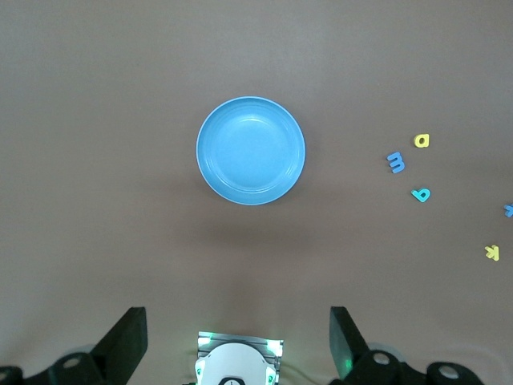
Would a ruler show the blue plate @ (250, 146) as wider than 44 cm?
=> No.
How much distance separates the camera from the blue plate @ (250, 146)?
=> Approximately 58.1 cm.
